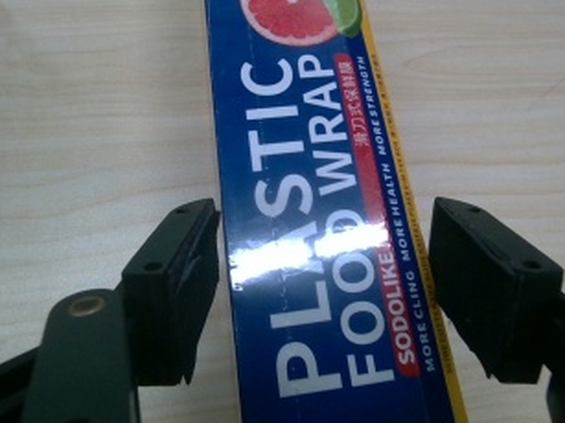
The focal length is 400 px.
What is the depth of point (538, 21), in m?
0.213
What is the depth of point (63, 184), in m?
0.143
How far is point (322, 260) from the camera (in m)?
0.079
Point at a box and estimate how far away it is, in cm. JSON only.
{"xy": [343, 352], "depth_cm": 8.7}
